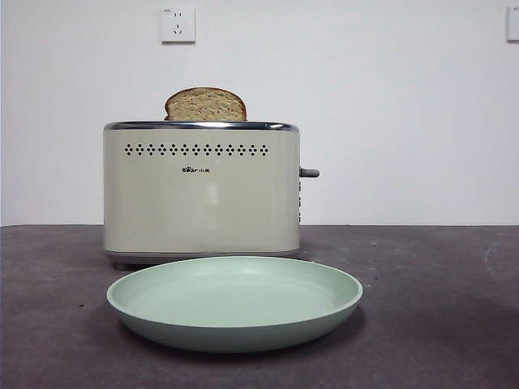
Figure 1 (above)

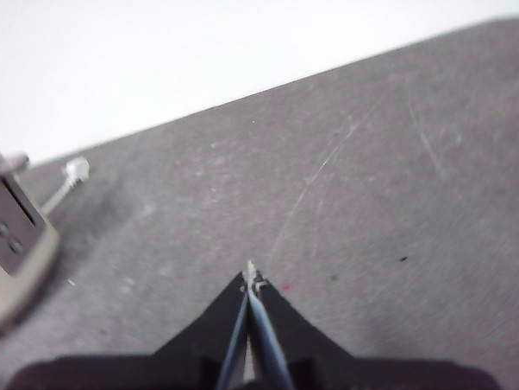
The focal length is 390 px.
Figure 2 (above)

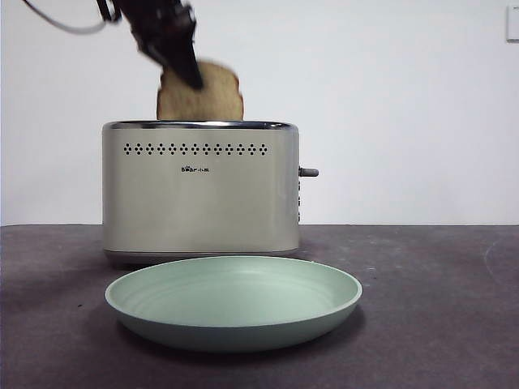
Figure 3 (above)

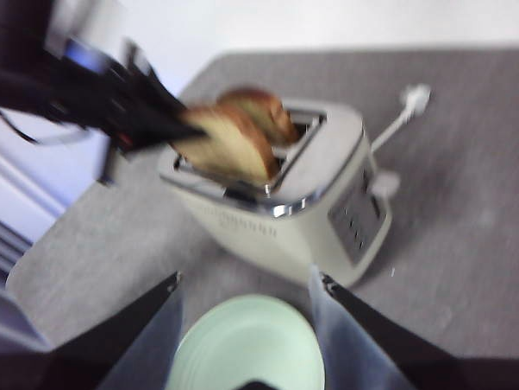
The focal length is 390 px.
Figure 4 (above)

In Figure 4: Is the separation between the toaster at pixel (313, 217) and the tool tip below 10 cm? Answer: No.
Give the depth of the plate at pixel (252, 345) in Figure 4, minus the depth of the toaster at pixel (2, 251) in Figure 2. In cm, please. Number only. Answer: 13.2
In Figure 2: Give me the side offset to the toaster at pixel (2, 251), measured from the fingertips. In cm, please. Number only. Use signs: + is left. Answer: +22.4
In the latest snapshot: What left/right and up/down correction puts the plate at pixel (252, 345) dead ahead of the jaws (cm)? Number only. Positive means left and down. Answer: [-0.3, +26.5]
